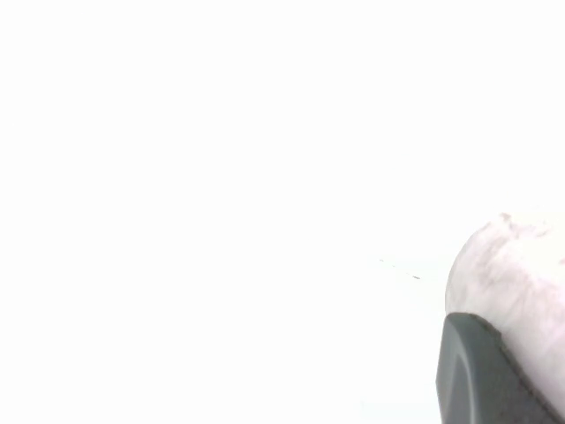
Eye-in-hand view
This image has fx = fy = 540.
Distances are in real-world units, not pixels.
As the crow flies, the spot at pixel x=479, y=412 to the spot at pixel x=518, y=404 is 0.6 centimeters.
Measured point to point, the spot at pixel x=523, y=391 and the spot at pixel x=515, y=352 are 1.3 centimeters apart.
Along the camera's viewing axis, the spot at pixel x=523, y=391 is 8.3 centimeters out.
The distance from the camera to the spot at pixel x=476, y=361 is 9.3 centimeters.
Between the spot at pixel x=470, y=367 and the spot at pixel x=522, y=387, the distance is 1.0 centimeters.
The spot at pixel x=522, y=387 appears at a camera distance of 8.4 centimeters.
